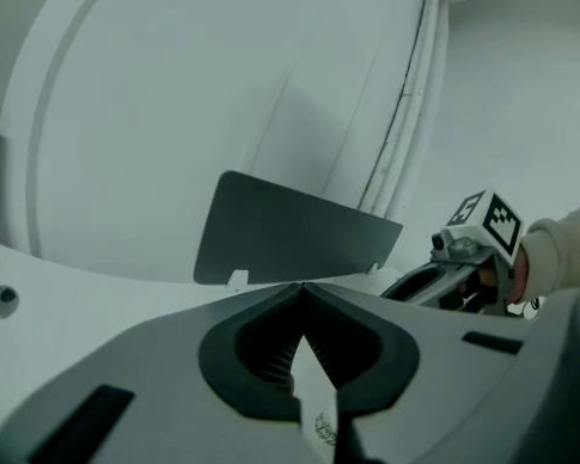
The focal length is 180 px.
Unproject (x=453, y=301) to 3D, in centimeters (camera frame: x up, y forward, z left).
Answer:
(-8.0, 14.5, -16.5)

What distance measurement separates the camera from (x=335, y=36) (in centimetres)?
32.2

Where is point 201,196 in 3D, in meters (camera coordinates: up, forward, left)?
(0.073, 0.374, 0.197)

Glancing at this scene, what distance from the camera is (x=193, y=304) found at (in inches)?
12.24

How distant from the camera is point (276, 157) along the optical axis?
429 millimetres

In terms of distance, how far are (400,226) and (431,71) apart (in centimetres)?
90.5

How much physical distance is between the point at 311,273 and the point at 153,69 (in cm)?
60.9

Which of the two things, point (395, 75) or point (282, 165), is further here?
point (395, 75)

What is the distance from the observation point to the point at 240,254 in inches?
14.32

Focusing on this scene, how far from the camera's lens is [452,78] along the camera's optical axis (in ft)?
1.845

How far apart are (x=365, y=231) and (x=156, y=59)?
0.705 metres

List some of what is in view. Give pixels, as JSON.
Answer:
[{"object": "thin white printed paper wall", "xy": [319, 404]}]

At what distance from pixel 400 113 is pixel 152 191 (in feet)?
2.986

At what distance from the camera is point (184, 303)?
30.4 cm

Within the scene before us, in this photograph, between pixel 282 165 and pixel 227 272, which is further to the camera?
pixel 282 165

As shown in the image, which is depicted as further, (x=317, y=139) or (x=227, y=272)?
(x=317, y=139)

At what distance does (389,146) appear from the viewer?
2.077 feet

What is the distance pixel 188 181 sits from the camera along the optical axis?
343mm
